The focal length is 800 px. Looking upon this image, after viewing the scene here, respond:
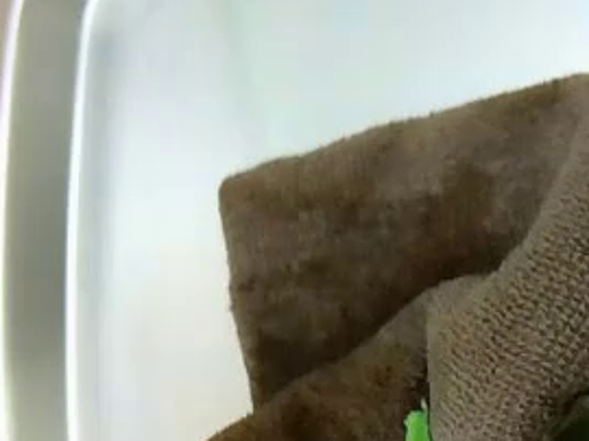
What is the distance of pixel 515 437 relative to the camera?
0.110 m

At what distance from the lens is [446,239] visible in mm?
165

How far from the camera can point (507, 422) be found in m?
0.110

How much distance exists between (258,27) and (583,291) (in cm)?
15.9

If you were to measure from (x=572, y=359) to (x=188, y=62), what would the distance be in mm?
187

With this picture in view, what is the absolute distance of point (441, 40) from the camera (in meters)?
0.195

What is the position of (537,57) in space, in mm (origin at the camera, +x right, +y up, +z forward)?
(55, 38, 173)

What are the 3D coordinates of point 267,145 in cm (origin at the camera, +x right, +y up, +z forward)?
(-0.9, 2.3, 23.8)

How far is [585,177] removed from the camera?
0.381 ft

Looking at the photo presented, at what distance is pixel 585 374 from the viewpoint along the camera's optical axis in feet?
0.355

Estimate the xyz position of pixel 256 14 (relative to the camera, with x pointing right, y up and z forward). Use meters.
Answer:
(-0.013, 0.064, 0.242)

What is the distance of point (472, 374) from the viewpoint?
0.116 metres

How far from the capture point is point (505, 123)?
151 mm

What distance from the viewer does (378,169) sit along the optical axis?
17.4 cm
